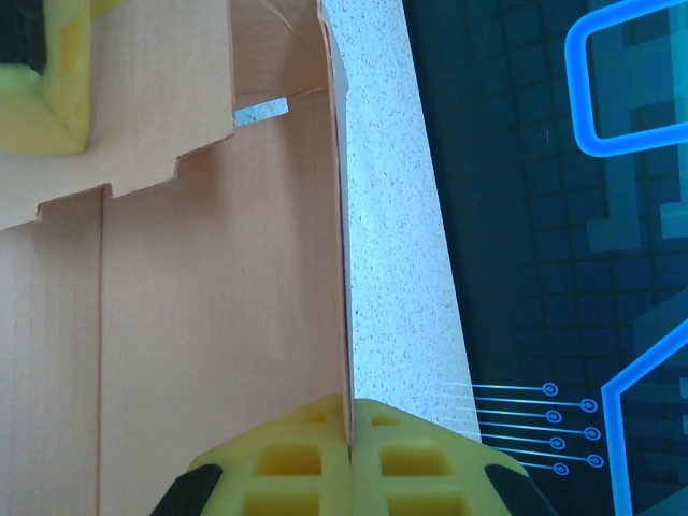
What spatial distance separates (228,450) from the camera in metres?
0.067

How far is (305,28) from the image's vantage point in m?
0.090

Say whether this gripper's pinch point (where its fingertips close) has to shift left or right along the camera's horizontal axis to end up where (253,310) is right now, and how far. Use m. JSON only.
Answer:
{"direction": "left", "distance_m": 0.028}

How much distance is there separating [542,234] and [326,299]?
0.411 meters

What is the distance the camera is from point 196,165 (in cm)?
12.6

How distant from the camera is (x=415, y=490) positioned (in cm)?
5.8

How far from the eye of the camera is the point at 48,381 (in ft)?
0.430

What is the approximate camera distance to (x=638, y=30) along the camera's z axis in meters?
0.373

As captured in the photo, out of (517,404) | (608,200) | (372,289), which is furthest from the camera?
(517,404)

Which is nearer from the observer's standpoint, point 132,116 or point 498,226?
point 132,116

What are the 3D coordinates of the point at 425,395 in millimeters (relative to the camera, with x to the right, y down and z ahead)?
(75, 126, 397)

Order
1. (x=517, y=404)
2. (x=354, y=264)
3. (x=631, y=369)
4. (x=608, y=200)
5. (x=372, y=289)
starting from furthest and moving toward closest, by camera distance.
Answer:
(x=517, y=404)
(x=631, y=369)
(x=608, y=200)
(x=372, y=289)
(x=354, y=264)

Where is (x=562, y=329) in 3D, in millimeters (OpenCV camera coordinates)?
(246, 76, 474)

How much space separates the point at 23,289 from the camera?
0.131 metres

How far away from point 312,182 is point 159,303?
62 millimetres

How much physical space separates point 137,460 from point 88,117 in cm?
10.5

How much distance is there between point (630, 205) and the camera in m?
0.411

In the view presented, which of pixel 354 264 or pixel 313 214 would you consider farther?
pixel 354 264

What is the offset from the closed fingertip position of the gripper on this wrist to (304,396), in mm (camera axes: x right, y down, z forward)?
(-13, 2, 22)

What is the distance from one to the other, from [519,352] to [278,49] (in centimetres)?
49.1

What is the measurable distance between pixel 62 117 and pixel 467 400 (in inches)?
19.93

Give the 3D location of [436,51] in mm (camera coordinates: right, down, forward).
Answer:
(101, -232, 460)

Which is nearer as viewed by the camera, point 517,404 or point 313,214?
point 313,214

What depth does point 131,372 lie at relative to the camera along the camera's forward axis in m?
0.134

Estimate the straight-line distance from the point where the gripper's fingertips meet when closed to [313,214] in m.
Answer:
0.054

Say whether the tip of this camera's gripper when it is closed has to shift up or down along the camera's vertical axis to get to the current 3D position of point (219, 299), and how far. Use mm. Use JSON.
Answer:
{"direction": "up", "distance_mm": 24}

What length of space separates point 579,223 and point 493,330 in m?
0.160
